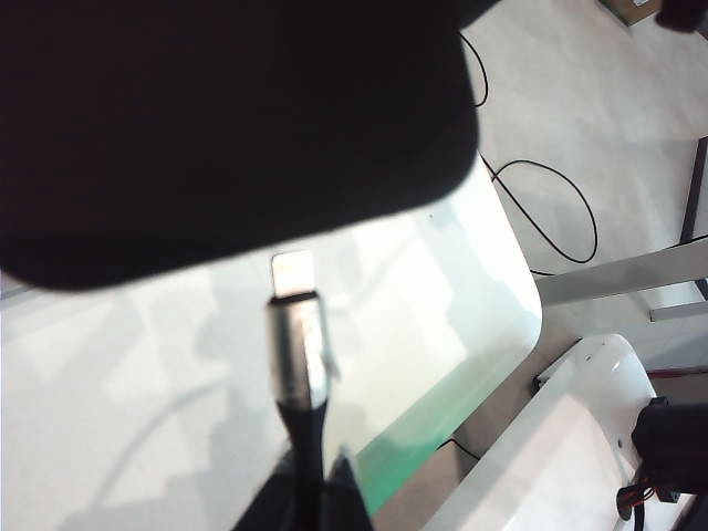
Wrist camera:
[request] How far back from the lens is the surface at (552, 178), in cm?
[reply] Close to 168.2 cm.
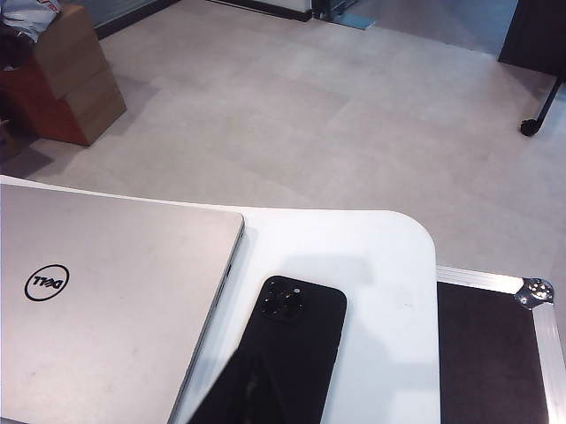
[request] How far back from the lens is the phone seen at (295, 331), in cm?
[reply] Close to 34.4 cm.
